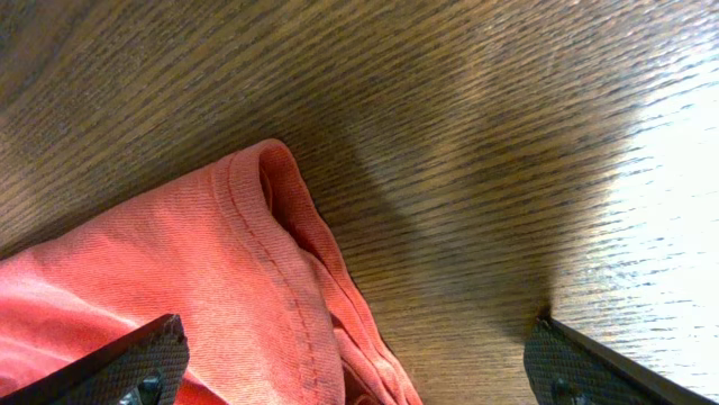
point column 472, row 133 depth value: 8 cm
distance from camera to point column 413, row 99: 8 cm
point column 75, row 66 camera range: 10 cm
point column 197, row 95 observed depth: 9 cm
